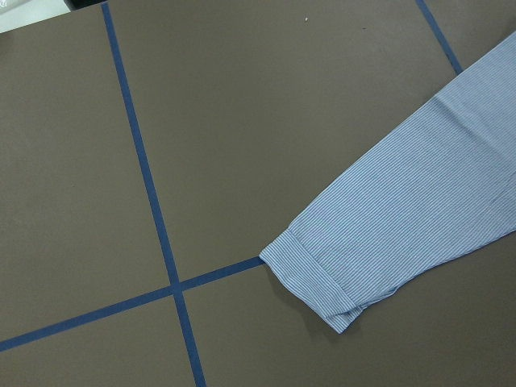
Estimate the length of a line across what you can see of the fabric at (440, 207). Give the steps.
Real span: about 15.6 cm
Edge pixels: (383, 139), (475, 249)
Span in pixels = sqrt((475 - 383)^2 + (249 - 139)^2) = 143 px
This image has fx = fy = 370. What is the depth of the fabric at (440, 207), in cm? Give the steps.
Depth = focal length * real span / span in pixels = 370 * 15.6 / 143 = 40.4 cm
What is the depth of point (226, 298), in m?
0.399
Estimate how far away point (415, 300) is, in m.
0.392
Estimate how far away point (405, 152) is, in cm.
43.7
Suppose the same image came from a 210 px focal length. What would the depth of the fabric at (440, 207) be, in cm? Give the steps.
Depth = focal length * real span / span in pixels = 210 * 15.6 / 143 = 22.9 cm
